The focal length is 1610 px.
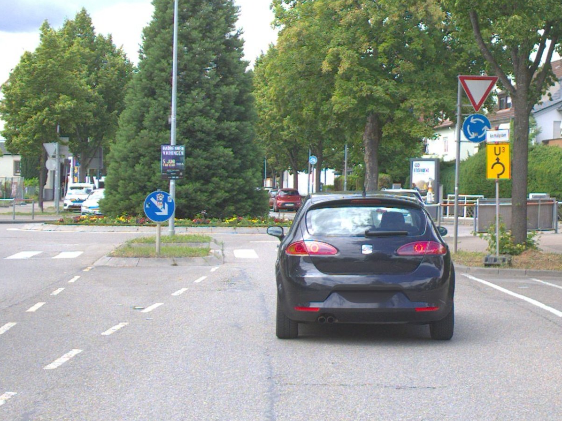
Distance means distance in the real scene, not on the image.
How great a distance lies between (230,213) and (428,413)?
4250cm

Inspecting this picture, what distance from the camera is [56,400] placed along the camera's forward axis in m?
11.4

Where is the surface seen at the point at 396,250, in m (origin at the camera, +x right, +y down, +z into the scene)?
(1.04, 0.36, 14.54)

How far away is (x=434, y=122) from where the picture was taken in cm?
7362

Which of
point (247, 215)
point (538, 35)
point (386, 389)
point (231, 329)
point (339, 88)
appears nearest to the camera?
point (386, 389)

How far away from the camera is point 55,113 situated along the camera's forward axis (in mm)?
80187

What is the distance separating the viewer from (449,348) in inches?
597

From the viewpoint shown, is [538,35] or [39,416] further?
[538,35]

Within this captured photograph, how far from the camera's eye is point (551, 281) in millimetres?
25305

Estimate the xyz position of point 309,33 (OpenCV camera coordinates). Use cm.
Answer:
(131, -804, 7328)

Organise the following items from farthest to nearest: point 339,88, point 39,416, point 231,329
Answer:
point 339,88 → point 231,329 → point 39,416

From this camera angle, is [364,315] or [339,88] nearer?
[364,315]

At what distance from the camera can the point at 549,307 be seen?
20.2 metres

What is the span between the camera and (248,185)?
53.4m

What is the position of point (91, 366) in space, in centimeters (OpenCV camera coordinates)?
(-158, 129, 1343)

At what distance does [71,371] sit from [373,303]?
2.97 m

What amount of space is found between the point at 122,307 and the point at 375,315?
6.19m

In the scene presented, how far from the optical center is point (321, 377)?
1286 cm

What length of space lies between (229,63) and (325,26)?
20895mm

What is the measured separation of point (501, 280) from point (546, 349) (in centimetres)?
1061

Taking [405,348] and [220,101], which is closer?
[405,348]

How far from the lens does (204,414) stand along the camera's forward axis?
10.7 metres

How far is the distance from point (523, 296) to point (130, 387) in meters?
10.8
